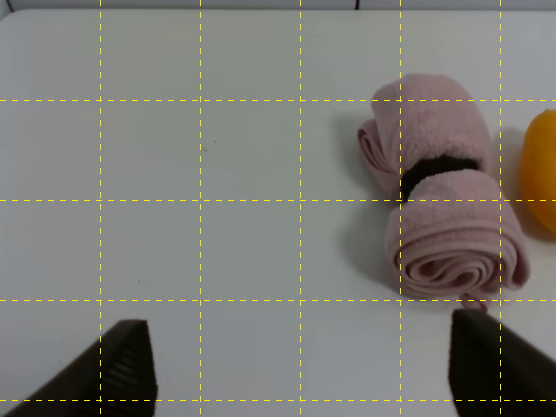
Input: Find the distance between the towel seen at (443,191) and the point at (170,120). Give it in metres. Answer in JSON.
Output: {"estimate_m": 0.267}
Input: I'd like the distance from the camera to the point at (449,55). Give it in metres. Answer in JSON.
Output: {"estimate_m": 0.562}
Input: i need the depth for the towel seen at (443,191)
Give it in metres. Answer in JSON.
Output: {"estimate_m": 0.383}
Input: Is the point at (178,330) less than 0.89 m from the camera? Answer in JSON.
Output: {"estimate": true}
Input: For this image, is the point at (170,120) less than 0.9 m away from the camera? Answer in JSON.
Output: {"estimate": true}
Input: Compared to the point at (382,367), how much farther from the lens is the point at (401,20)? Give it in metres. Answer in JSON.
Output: {"estimate_m": 0.225}
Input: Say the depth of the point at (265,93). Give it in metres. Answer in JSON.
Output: {"estimate_m": 0.531}
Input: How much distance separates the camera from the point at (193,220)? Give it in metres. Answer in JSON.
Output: {"estimate_m": 0.445}
